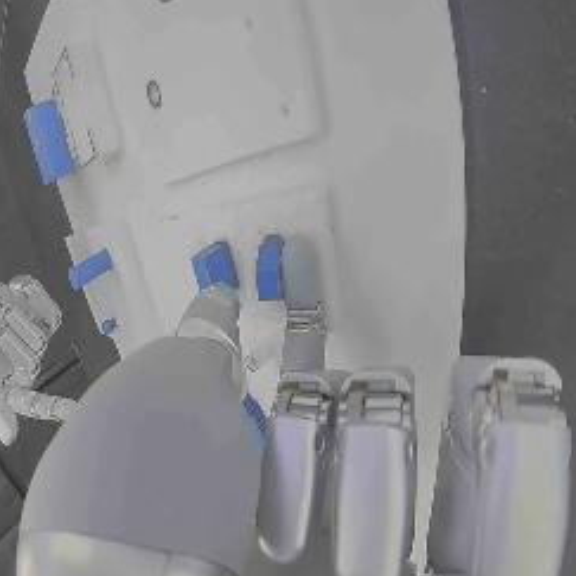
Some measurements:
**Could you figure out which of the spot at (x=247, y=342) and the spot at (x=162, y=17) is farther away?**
The spot at (x=247, y=342).

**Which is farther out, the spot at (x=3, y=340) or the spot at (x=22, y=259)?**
The spot at (x=22, y=259).

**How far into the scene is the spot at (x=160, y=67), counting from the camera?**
About 14.4 centimetres.

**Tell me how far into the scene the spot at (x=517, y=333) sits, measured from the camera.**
About 10.6 centimetres.

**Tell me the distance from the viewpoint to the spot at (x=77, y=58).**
About 16.9 centimetres.

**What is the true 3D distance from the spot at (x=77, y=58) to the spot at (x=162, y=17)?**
About 9.1 centimetres.

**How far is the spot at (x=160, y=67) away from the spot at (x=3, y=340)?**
About 24.6 centimetres.

